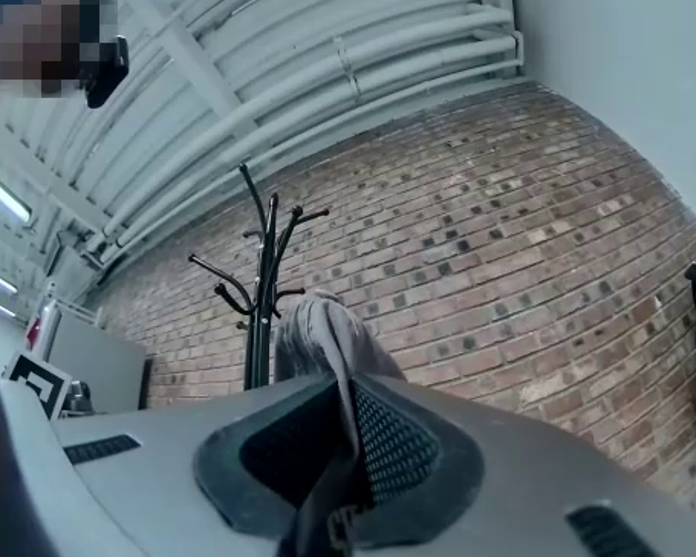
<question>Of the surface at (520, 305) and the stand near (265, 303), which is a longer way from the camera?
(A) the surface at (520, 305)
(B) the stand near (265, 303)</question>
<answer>(A)</answer>
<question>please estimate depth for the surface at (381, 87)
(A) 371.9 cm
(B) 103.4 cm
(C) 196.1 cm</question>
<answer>(B)</answer>
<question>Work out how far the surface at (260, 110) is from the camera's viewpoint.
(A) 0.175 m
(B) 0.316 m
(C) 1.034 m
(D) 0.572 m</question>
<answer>(C)</answer>
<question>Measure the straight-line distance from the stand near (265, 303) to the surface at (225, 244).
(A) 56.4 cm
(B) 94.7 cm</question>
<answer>(B)</answer>
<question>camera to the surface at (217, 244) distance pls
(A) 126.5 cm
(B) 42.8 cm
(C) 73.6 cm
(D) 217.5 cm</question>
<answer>(A)</answer>
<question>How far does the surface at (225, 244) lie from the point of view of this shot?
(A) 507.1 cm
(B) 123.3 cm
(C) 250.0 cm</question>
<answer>(B)</answer>
